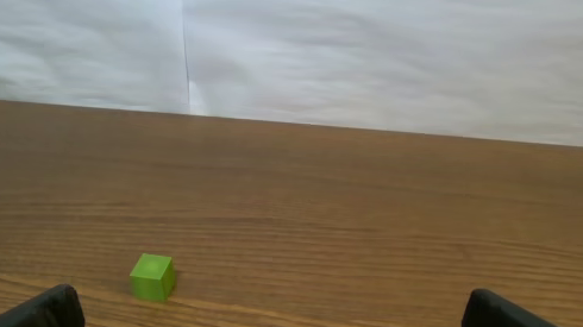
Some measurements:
Input: How far away along the pointing direction is the small green plastic cube at (151,275) from the gripper fingertips?
Options: 16 cm | 53 cm | 29 cm | 95 cm
Output: 16 cm
Input: Lateral offset direction of the small green plastic cube at (151,275) relative to the TCP: left or right?
Options: left | right
Output: left
